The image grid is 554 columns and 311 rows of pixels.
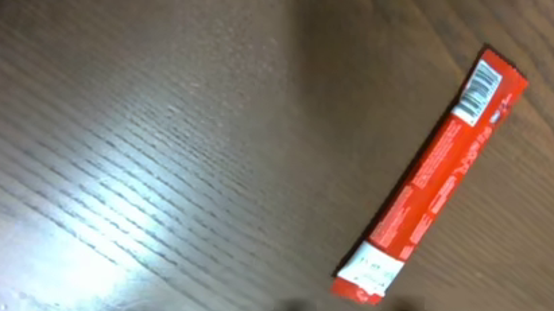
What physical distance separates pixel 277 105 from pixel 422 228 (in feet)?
0.338

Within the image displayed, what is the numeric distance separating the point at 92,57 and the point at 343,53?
0.118m

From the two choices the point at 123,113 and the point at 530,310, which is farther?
the point at 530,310

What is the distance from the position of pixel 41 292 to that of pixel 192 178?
9.5 cm

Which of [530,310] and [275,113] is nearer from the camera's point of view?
[275,113]

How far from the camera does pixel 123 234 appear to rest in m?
0.233

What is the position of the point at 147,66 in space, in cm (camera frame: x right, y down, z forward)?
(-6.0, -4.2, 21.8)

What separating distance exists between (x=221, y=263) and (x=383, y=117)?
0.116 m

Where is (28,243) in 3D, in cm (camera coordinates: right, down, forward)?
(-11.9, 4.3, 23.0)

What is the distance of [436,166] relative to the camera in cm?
22.6

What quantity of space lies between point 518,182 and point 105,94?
22.8 cm

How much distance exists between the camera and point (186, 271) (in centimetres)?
23.9

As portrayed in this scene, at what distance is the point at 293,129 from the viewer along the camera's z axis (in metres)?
0.227

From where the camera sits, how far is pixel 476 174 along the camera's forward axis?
23.9 cm

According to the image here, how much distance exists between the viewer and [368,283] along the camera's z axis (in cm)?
23.9

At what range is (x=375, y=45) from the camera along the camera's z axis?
222 millimetres

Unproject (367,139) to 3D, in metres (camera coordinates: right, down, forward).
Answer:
(0.049, -0.009, 0.231)

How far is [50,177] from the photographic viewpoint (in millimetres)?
225

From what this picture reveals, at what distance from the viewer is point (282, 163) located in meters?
0.231

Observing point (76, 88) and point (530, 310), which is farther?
point (530, 310)

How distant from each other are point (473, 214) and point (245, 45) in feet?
0.523
